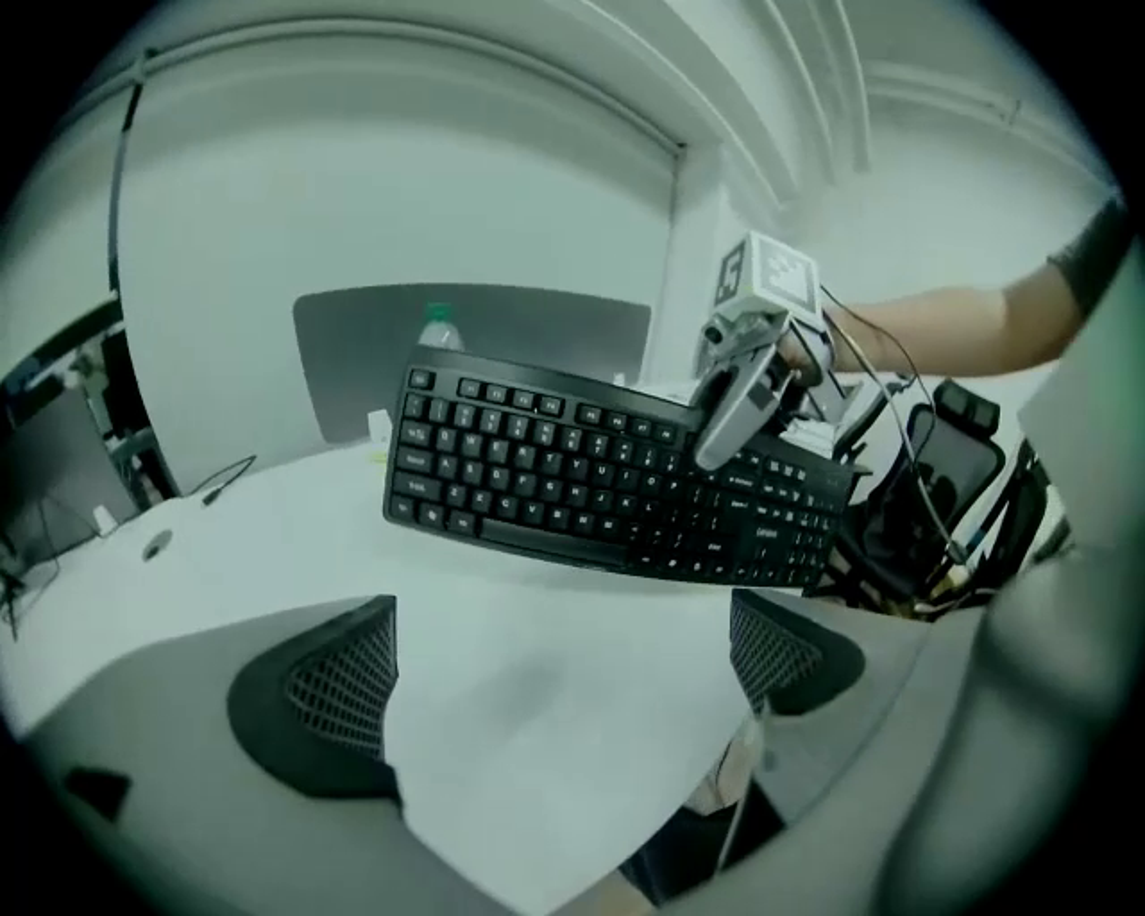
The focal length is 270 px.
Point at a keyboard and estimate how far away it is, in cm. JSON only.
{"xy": [507, 457], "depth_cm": 18.5}
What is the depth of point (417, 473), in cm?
18.0
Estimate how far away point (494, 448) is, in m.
0.183
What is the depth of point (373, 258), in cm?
44.3
